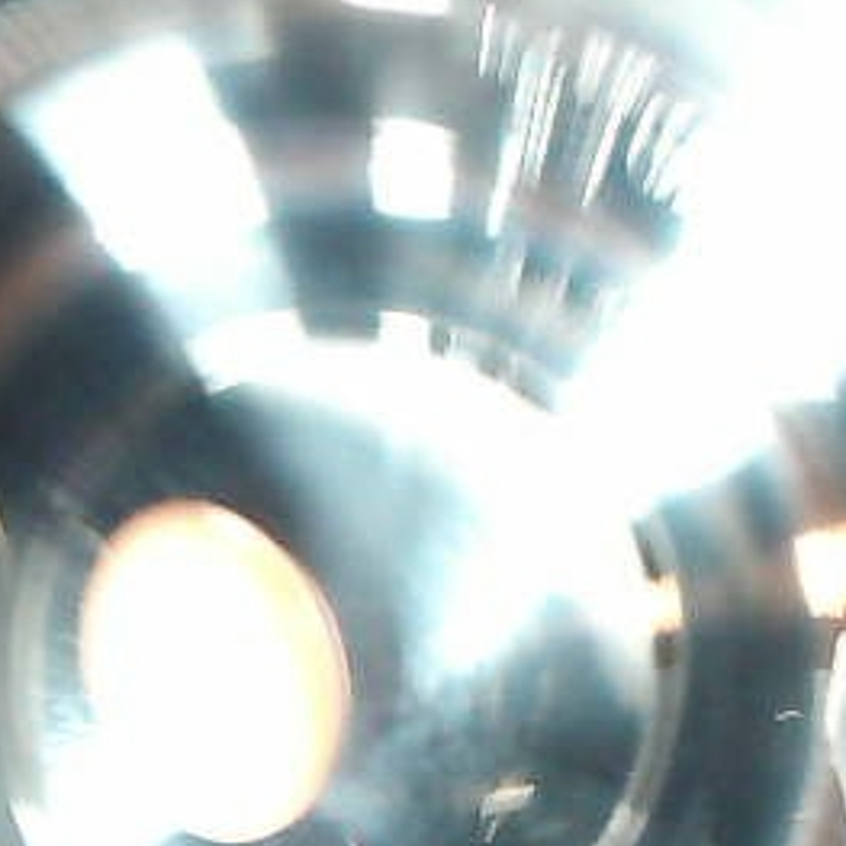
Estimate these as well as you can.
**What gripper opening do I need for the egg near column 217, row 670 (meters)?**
Looks like 0.055 m.

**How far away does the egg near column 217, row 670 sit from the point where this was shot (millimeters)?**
300 mm or so.

